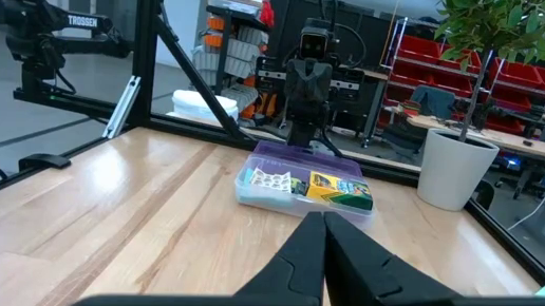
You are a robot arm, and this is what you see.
**Question:** From the camera's point of view, is pixel 377,16 more than 930 cm away?
1: Yes
2: No
**Answer:** 2: No

**Question:** Pixel 242,65 is how far from the camera?
1: 98.3 cm
2: 57.3 cm
3: 288.5 cm
4: 168.4 cm
**Answer:** 3: 288.5 cm

**Question:** What is the distance between the camera and pixel 533,292?
1: 19.9 cm
2: 42.8 cm
3: 9.2 cm
4: 92.2 cm
**Answer:** 2: 42.8 cm

